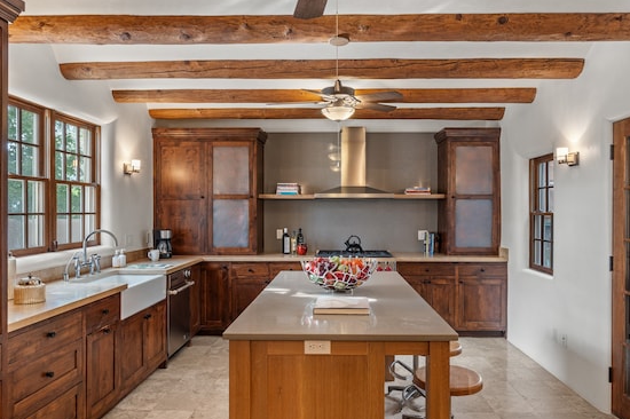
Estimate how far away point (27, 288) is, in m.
2.676
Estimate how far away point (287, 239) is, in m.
5.789
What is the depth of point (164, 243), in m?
5.223
